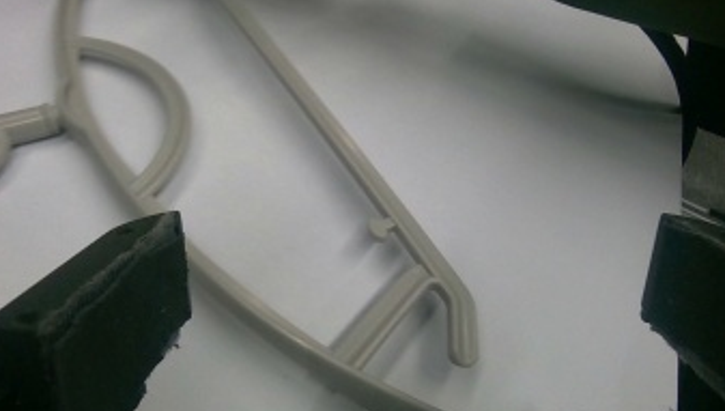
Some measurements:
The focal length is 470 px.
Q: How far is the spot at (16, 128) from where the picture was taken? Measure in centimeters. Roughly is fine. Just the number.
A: 21
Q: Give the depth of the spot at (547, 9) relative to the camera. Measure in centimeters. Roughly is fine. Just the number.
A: 39
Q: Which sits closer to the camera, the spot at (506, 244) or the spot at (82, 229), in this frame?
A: spot at (82, 229)
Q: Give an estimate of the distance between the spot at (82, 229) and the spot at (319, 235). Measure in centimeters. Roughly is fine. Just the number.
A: 9
